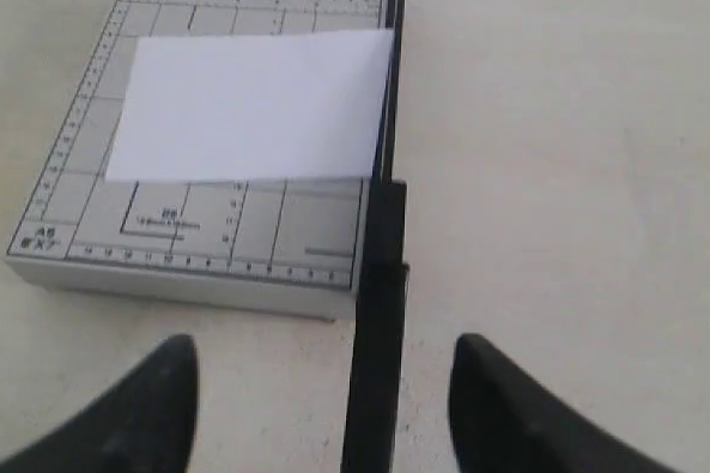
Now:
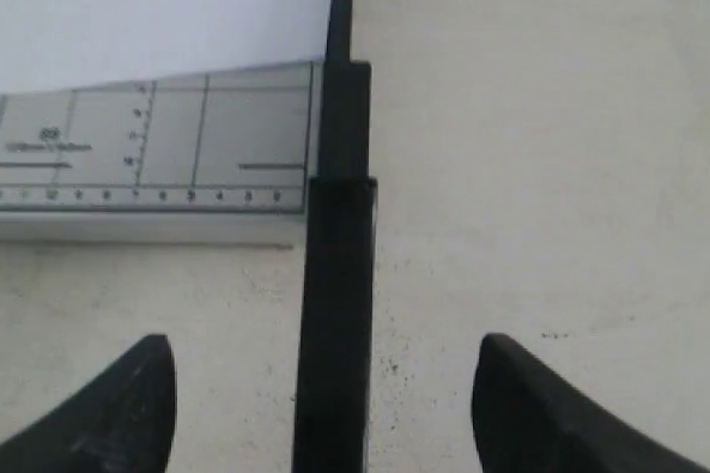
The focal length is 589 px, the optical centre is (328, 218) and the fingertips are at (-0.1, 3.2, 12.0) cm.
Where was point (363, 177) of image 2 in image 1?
[399, 263]
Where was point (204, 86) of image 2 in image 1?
[283, 189]
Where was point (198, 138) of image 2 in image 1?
[276, 227]
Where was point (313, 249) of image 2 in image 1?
[361, 314]
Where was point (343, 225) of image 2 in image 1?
[385, 292]
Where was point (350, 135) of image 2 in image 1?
[391, 232]
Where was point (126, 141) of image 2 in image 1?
[224, 224]
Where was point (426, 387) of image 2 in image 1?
[430, 445]
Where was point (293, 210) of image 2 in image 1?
[343, 287]
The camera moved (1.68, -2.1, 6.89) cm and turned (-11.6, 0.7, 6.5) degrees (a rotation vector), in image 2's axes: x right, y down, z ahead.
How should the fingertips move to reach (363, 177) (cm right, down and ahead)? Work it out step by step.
Match in image 1: (399, 263)
Lens distortion: small
Corrected for the turn = (399, 263) rotated by (11.6, -0.7, -6.5) degrees = (390, 136)
Shift in y = 136 - 177 = -41 px
Pixels from centre = 136 - 218 = -82 px
Depth = (focal length * move down - pixels from centre * move ahead) / shift = (589 * (-2.1) - (-82) * 6.89) / (-41) = (-1236.9 - (-564.98)) / (-41) = -671.92 / (-41) = 16.4 cm
Right of the camera = (x - centre x) * depth / focal length = (363 - 328) * 16.4 / 589 = 1.0 cm
Down from the camera = (y - centre y) * depth / focal length = (177 - 218) * 16.4 / 589 = -1.1 cm
From the fingertips = (right, down, depth) - fingertips = (1.0, -1.1, 16.4) - (-0.1, 3.2, 12.0) = (1.1, -4.3, 4.4) cm
Is that point where the fingertips would close? no
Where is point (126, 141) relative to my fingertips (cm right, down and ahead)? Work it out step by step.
Match in image 1: (224, 224)
Lens distortion: small
Corrected for the turn = (224, 224) rotated by (11.6, -0.7, -6.5) degrees = (209, 116)
Shift in x = 209 - 126 = 83 px
Pixels from centre = 209 - 328 = -119 px
Depth = (focal length * move right - pixels from centre * move ahead) / shift = (589 * 1.68 - (-119) * 6.89) / 83 = (989.52 - (-819.91)) / 83 = 1809.43 / 83 = 21.8 cm
Right of the camera = (x - centre x) * depth / focal length = (126 - 328) * 21.8 / 589 = -7.5 cm
Down from the camera = (y - centre y) * depth / focal length = (141 - 218) * 21.8 / 589 = -2.8 cm
From the fingertips = (right, down, depth) - fingertips = (-7.5, -2.8, 21.8) - (-0.1, 3.2, 12.0) = (-7.4, -6.0, 9.8) cm
Is that point where the fingertips would close? no
